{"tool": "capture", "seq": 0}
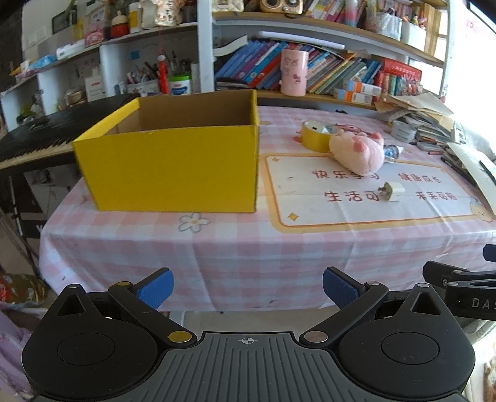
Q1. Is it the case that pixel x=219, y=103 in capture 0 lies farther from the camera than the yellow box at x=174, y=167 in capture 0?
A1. Yes.

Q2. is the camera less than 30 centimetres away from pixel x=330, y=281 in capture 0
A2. Yes.

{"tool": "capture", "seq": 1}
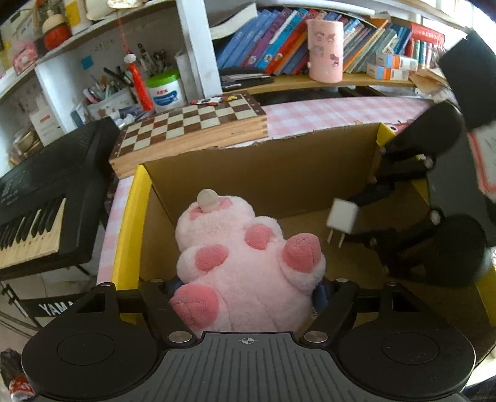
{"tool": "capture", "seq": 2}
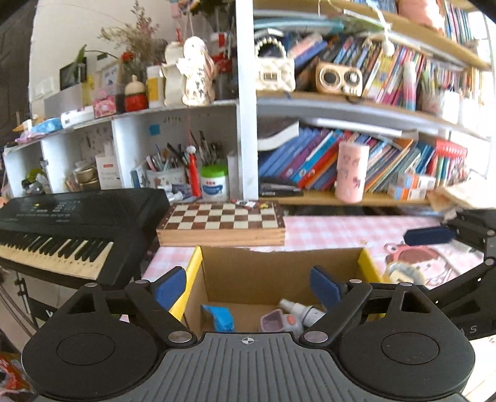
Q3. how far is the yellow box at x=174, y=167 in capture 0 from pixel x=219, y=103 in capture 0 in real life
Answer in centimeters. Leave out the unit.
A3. 22.6

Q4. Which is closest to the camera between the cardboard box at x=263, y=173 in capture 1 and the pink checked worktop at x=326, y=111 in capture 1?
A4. cardboard box

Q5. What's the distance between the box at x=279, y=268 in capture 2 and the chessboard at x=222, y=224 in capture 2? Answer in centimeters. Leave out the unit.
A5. 21.6

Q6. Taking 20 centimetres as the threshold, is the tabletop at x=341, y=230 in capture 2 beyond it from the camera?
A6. Yes.

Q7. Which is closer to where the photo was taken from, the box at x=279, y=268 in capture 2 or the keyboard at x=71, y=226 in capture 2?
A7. box

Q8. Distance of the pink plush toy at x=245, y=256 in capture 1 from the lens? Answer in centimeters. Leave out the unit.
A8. 10.7

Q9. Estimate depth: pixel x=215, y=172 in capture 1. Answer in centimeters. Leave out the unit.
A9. 21.6

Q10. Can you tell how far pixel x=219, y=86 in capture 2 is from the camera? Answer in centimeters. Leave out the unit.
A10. 56.4

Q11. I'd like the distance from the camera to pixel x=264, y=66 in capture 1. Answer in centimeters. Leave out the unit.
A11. 48.8

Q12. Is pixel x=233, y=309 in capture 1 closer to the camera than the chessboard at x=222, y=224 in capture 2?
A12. Yes.

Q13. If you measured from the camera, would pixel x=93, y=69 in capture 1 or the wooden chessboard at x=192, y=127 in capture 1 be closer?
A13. wooden chessboard at x=192, y=127 in capture 1

